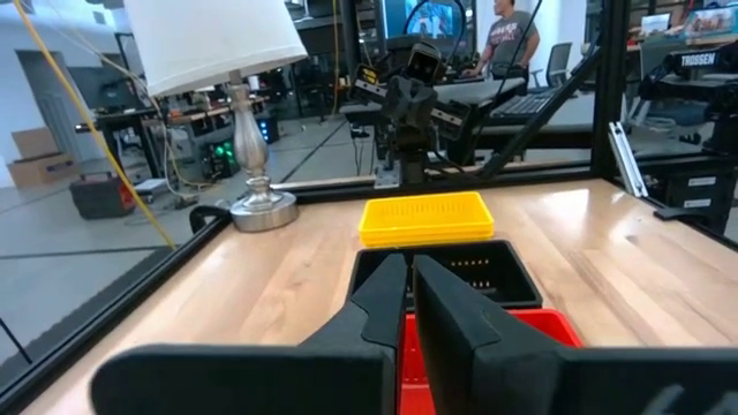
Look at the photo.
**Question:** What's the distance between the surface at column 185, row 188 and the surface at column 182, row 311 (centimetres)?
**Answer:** 447.5 cm

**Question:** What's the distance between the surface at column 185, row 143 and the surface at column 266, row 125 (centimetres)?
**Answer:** 134.1 cm

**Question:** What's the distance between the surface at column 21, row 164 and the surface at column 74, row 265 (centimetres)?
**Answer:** 334.1 cm

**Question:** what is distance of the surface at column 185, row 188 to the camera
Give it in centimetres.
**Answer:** 443.1 cm

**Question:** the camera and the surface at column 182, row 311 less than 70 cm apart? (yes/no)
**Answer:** yes

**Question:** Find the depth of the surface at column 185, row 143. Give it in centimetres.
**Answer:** 436.6 cm

